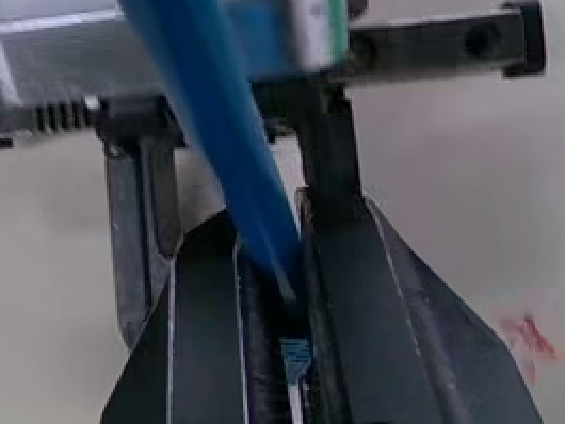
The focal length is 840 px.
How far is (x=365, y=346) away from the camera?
6.9 cm

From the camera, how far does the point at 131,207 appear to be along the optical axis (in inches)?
6.58

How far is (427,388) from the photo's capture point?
2.60 inches

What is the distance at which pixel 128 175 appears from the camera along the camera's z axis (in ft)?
0.55

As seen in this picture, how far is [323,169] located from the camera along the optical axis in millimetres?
170

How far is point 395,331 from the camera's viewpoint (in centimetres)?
7.1

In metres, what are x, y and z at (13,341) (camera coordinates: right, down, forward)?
(-0.062, 0.030, 0.190)

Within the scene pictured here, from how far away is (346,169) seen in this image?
17.2 cm

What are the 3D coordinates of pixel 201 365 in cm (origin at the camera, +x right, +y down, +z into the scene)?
(-0.7, 1.3, 7.0)

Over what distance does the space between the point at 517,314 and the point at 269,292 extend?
11.1cm

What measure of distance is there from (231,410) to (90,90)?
0.05 m

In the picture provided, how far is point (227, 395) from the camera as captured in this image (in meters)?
0.07

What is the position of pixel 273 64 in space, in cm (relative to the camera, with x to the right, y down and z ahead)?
(-0.1, -1.7, 9.7)

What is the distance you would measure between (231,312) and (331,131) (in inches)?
3.83

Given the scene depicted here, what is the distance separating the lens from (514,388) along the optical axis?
2.71 inches
